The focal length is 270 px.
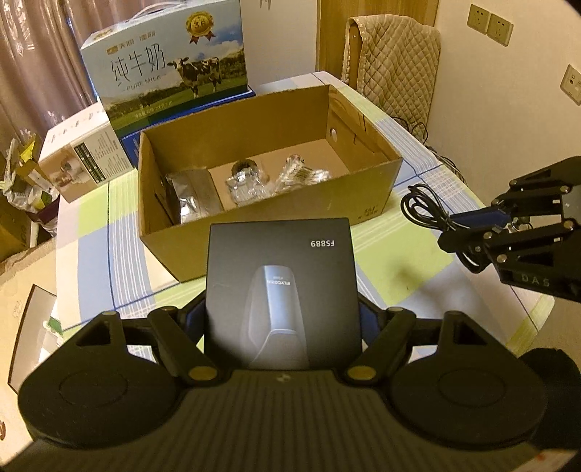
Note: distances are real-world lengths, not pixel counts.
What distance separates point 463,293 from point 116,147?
2.207ft

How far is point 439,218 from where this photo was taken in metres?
0.19

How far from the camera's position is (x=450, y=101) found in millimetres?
812

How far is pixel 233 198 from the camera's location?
40.6cm

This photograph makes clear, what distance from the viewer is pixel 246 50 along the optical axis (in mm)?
1204

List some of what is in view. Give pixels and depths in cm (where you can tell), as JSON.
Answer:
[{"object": "open cardboard box", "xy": [276, 215]}, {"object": "small white box", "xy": [84, 163], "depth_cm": 42.4}, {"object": "blue milk carton case", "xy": [167, 69], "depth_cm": 37.3}]

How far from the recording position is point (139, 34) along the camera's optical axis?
0.30 meters

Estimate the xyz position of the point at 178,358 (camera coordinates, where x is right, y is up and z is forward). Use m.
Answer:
(-0.029, -0.036, 0.065)

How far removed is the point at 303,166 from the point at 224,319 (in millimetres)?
341

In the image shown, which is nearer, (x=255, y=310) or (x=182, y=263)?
(x=255, y=310)

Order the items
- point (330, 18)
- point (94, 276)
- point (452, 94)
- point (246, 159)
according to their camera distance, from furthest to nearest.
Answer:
point (452, 94) → point (330, 18) → point (246, 159) → point (94, 276)

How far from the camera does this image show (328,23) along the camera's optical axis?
0.59 metres

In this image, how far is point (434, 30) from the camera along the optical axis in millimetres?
651

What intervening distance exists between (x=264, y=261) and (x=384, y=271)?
29.1 centimetres

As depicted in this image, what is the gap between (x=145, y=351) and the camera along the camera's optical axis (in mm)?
311

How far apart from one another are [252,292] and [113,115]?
0.45 metres

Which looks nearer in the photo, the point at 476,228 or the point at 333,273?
the point at 333,273

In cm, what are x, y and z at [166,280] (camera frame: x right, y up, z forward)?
(-17.6, -7.6, 37.6)
